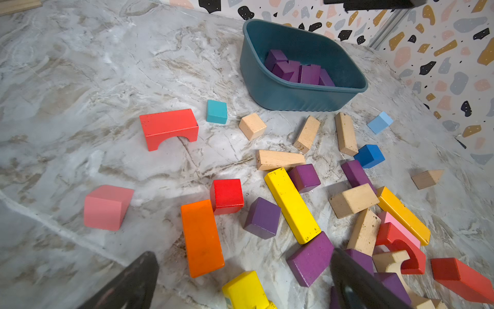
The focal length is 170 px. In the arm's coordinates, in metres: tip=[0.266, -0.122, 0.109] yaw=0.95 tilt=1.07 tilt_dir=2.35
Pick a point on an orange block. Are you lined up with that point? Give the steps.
Orange block: at (204, 253)
Going straight down, the gripper lands at: (221, 265)
Error right in the picture ≈ -0.015 m
Error up in the picture ≈ 0.008 m
Picture right, in the arm's axes = (cos(yaw), sin(yaw)) = (cos(0.95), sin(0.95)) = (0.582, 0.813)
Picture up, in the arm's axes = (-sin(yaw), cos(yaw)) = (-0.813, 0.582)
Move = error right × picture right + error up × picture up = -0.015 × (0.582, 0.813) + 0.008 × (-0.813, 0.582) = (-0.015, -0.008) m
Goal = tip + move = (0.266, -0.122) + (-0.015, -0.008) = (0.251, -0.130) m
Distance to move = √((-0.015)² + (-0.008)²) = 0.017 m
Lined up (within 0.02 m)? 0.017 < 0.02, so yes
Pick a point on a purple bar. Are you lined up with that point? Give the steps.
Purple bar: at (309, 261)
Going straight down, the gripper lands at: (221, 265)
Error right in the picture ≈ 0.100 m
Error up in the picture ≈ 0.006 m
Picture right, in the arm's axes = (cos(yaw), sin(yaw)) = (cos(0.95), sin(0.95)) = (0.582, 0.813)
Picture up, in the arm's axes = (-sin(yaw), cos(yaw)) = (-0.813, 0.582)
Move = error right × picture right + error up × picture up = 0.100 × (0.582, 0.813) + 0.006 × (-0.813, 0.582) = (0.053, 0.085) m
Goal = tip + move = (0.266, -0.122) + (0.053, 0.085) = (0.319, -0.037) m
Distance to move = √(0.053² + 0.085²) = 0.100 m
Lined up (within 0.02 m)? 0.100 ≥ 0.02, so no
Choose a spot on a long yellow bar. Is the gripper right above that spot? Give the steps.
Long yellow bar: at (390, 204)
Going straight down, the gripper lands at: (221, 265)
Error right in the picture ≈ 0.262 m
Error up in the picture ≈ 0.082 m
Picture right, in the arm's axes = (cos(yaw), sin(yaw)) = (cos(0.95), sin(0.95)) = (0.582, 0.813)
Picture up, in the arm's axes = (-sin(yaw), cos(yaw)) = (-0.813, 0.582)
Move = error right × picture right + error up × picture up = 0.262 × (0.582, 0.813) + 0.082 × (-0.813, 0.582) = (0.086, 0.261) m
Goal = tip + move = (0.266, -0.122) + (0.086, 0.261) = (0.352, 0.139) m
Distance to move = √(0.086² + 0.261²) = 0.275 m
Lined up (within 0.02 m)? 0.275 ≥ 0.02, so no
